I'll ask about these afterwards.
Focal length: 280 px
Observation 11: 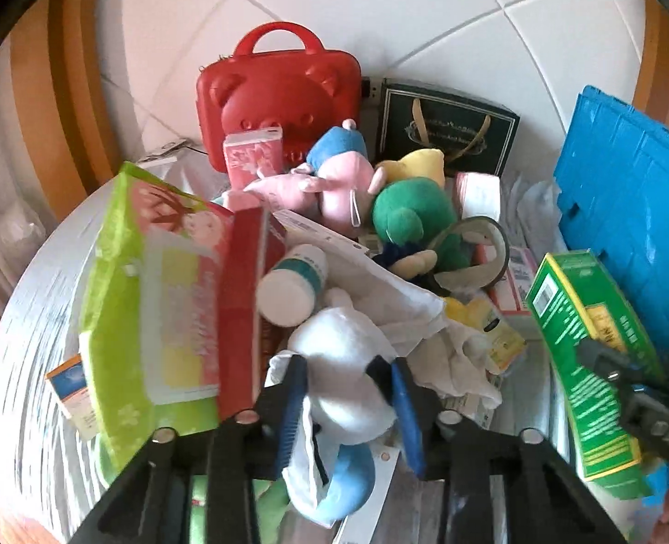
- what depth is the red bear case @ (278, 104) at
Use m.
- 0.394 m, roughly.
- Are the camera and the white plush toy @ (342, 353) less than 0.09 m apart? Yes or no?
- No
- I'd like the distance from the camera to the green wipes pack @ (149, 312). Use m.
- Looks like 0.113 m.
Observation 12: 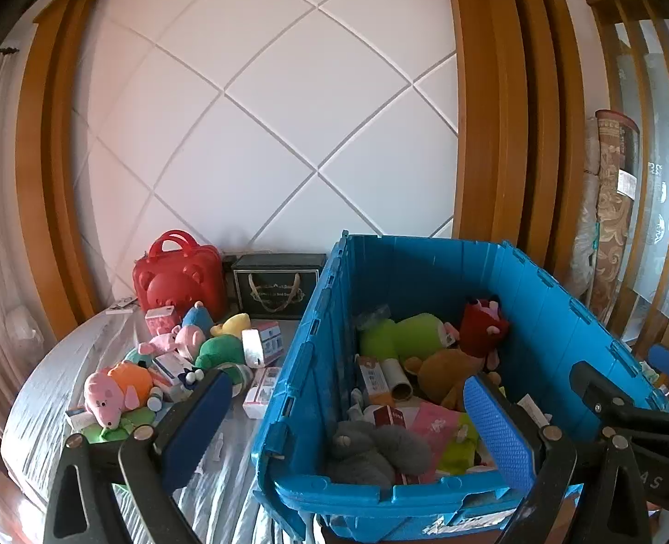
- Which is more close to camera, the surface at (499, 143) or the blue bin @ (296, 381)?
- I'd say the blue bin @ (296, 381).
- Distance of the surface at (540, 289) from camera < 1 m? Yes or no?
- Yes
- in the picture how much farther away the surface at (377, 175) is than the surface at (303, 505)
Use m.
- The gap is 0.692 m.
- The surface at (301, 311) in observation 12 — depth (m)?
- It's about 0.829 m away.
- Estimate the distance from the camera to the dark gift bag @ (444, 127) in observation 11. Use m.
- Looks like 0.458 m.
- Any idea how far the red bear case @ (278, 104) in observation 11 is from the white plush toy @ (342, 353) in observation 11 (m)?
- Best guess: 0.423 m.
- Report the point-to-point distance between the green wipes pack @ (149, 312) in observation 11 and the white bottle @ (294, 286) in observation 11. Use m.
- I'd say 0.073 m.
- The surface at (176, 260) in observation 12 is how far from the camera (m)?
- 0.733 m or so.
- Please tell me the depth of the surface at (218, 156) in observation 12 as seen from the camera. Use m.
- About 0.797 m.
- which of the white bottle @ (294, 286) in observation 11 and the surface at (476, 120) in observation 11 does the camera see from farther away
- The surface at (476, 120) in observation 11, it's more distant.
